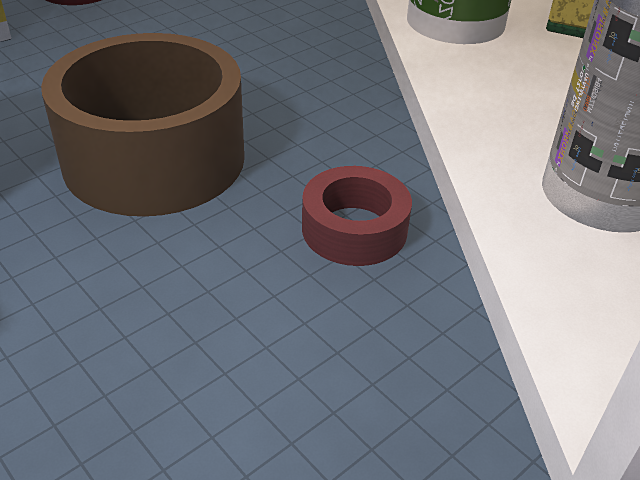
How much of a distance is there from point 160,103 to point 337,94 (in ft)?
0.34

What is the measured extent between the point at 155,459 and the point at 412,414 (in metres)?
0.09

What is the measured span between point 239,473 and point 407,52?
0.29 m

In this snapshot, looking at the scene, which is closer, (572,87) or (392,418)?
(392,418)

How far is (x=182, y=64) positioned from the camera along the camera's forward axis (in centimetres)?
38.8

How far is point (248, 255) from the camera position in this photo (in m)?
0.33

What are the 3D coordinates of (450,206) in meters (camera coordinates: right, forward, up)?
(0.063, 0.355, 0.016)

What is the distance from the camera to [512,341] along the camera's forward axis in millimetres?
283

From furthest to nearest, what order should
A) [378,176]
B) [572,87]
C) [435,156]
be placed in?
[435,156] → [378,176] → [572,87]

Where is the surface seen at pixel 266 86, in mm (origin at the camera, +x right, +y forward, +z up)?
(-32, 444, 93)

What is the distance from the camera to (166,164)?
334 mm

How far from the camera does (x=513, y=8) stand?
0.50m

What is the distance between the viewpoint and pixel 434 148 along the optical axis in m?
0.38

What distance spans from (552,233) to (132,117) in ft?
0.76

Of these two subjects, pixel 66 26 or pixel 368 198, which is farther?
pixel 66 26

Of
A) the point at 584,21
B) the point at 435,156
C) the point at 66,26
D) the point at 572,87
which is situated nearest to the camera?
the point at 572,87

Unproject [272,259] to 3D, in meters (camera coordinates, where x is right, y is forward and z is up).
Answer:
(-0.021, 0.331, -0.009)

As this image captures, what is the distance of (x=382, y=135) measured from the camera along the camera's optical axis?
1.342 ft

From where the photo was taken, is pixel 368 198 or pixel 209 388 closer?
pixel 209 388

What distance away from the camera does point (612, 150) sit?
0.30m

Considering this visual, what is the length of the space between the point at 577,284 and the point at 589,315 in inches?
0.67

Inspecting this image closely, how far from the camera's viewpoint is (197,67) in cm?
38.5

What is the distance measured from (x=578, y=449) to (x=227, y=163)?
20.5cm
